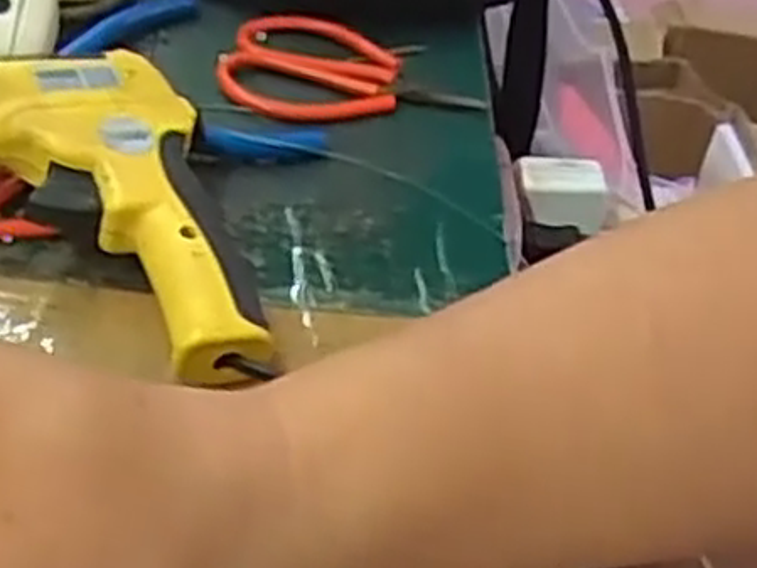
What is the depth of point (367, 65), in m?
0.530
